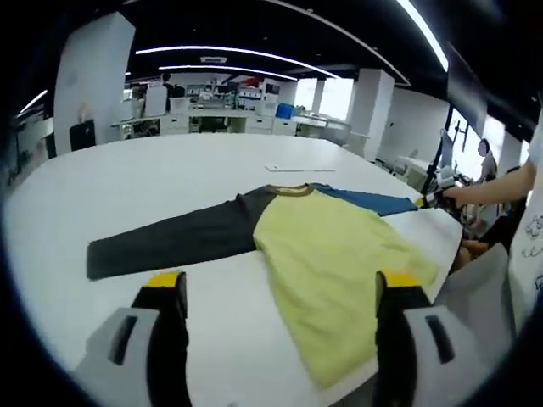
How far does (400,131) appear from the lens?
4.020 metres

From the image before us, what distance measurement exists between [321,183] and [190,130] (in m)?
2.363

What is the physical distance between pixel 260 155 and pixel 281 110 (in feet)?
7.451

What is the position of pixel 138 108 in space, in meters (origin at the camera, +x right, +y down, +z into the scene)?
(-1.823, -1.163, 1.558)

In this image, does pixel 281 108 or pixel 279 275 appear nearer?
pixel 279 275

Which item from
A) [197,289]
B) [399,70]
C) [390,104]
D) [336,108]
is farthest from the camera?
[336,108]

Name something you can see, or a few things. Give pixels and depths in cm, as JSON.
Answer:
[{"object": "blue sleeve", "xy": [369, 201], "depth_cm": 51.2}, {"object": "dark grey sleeve", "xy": [170, 242], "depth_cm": 25.2}, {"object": "thin pale strip", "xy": [299, 167], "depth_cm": 66.2}, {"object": "white table", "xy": [153, 182], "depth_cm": 40.4}]

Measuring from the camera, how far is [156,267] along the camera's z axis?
20.6 centimetres

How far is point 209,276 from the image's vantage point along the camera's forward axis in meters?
0.223

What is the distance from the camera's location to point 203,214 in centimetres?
33.6

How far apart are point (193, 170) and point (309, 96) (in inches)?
285.73

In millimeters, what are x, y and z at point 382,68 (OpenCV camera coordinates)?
(2699, -3414, 3156)

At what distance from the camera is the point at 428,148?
3359 mm

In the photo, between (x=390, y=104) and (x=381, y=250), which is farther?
(x=390, y=104)

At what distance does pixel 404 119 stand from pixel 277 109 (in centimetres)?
387.1

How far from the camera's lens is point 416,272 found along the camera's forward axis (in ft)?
0.864

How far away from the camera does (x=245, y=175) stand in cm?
52.9

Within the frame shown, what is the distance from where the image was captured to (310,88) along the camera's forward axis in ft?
20.440
